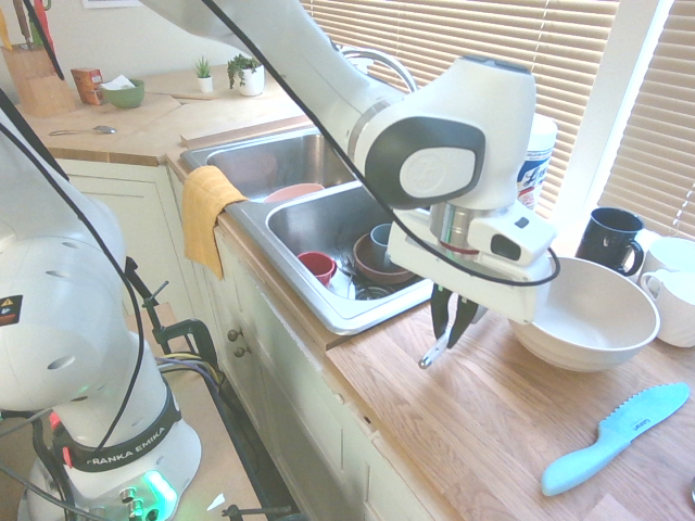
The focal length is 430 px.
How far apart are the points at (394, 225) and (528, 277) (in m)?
0.17
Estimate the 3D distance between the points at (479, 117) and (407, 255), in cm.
21.0
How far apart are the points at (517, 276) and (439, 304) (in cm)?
12.7
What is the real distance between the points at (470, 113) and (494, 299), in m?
0.21
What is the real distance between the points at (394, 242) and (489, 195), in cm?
15.8
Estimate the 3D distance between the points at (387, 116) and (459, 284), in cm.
22.6
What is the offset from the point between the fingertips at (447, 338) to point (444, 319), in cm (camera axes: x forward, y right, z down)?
-1.7, -0.8, -2.7
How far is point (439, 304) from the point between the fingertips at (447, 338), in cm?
5.9
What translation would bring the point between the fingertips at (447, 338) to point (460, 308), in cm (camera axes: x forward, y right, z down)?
-5.2, 0.4, -4.5
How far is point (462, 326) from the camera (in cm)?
53.2
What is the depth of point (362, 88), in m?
0.43
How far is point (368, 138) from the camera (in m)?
0.36
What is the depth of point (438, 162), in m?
0.36
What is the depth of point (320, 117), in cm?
44.4
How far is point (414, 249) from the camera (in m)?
0.53
